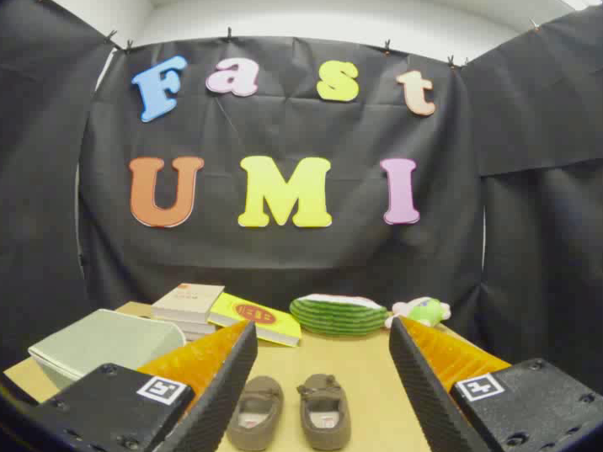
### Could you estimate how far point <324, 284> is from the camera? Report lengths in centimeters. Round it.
About 106 cm

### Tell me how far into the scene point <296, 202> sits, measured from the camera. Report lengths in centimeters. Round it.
About 106 cm

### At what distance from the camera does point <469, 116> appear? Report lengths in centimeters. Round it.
About 108 cm

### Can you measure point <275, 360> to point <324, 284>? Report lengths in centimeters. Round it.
About 50 cm

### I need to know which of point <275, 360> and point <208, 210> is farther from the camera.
Point <208, 210>

